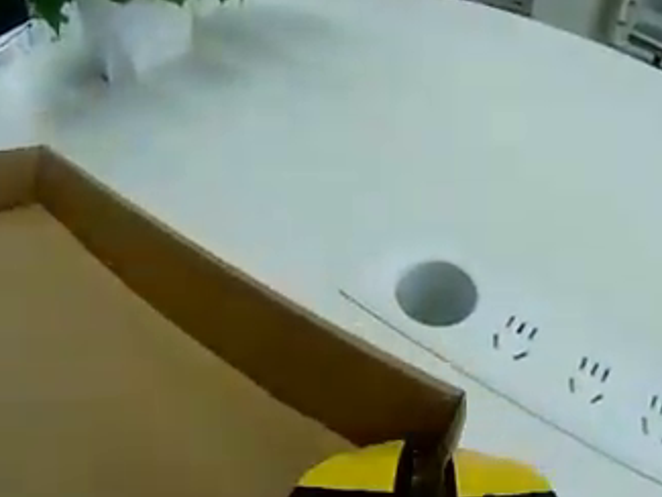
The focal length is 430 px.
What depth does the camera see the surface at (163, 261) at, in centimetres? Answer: 17.3
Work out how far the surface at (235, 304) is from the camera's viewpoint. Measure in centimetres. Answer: 15.2
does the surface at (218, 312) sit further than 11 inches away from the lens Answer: No.
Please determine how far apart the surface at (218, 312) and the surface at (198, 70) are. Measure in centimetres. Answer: 37.2
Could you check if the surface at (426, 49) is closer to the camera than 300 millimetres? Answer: No.
